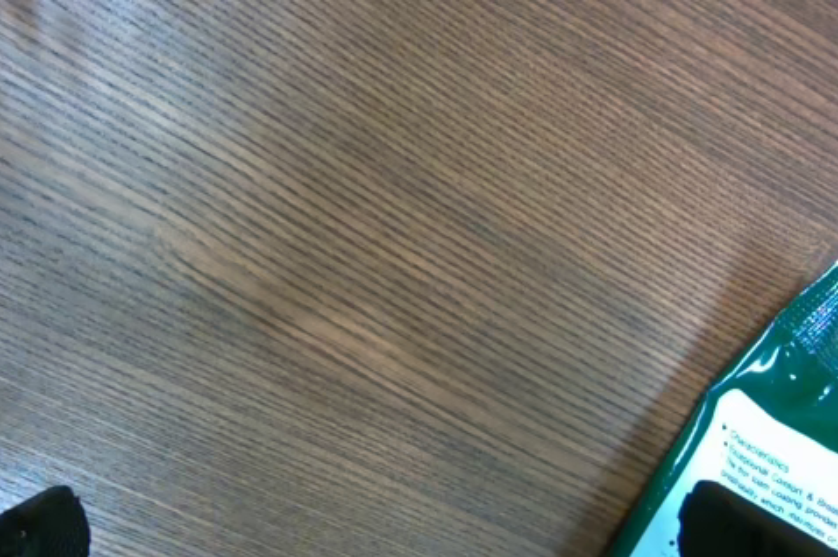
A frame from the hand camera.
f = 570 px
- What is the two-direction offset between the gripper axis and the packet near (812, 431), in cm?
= right: 12.9; down: 3.3
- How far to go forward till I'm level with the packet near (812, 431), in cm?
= 6.6
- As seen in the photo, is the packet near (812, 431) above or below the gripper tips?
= above
